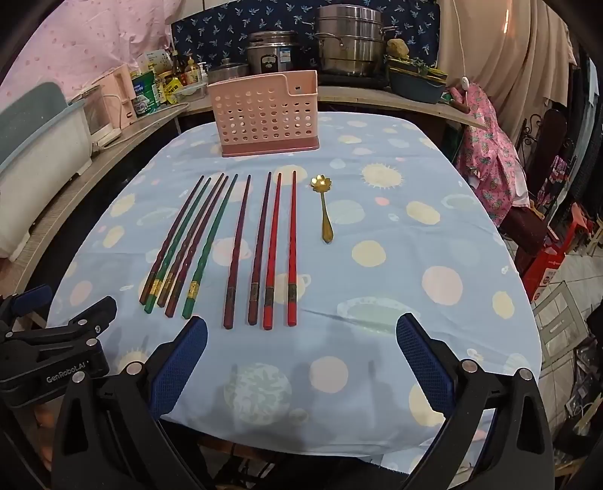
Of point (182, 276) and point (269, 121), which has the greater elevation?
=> point (269, 121)
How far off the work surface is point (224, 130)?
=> ~53 millimetres
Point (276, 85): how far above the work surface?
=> ~125 millimetres
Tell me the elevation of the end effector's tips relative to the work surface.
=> ~61 millimetres
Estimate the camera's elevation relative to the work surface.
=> ~183 millimetres
